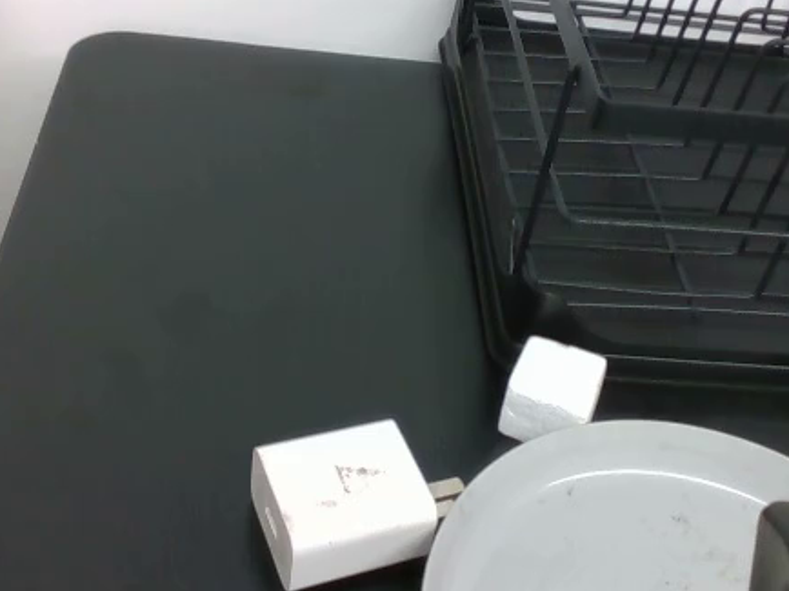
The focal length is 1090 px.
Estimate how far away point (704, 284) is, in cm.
51.1
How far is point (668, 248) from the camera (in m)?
0.53
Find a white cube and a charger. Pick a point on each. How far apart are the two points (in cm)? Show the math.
White cube: at (557, 379), depth ≈ 42.6 cm
Charger: at (348, 506), depth ≈ 37.4 cm
Gap across the image ≈ 8.8 cm
Depth gap = 42.6 − 37.4 = 5.2 cm
Straight-line distance = √(gap across the image² + depth gap²) = √(8.8² + 5.2²) = 10.2 cm
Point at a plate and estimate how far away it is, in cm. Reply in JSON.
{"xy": [586, 584], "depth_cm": 38.9}
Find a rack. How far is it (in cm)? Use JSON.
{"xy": [731, 175], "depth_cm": 60.4}
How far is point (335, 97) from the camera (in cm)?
64.6
